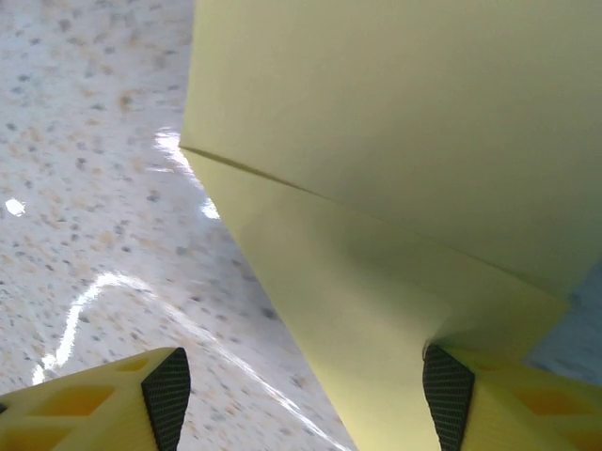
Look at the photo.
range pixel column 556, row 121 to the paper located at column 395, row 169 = 3 centimetres
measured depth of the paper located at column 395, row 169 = 8 centimetres
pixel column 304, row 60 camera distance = 8 centimetres
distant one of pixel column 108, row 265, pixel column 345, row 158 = pixel column 108, row 265
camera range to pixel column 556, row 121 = 7 centimetres
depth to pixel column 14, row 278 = 13 centimetres
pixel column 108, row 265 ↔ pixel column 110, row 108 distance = 5 centimetres
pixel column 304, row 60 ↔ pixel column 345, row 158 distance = 2 centimetres
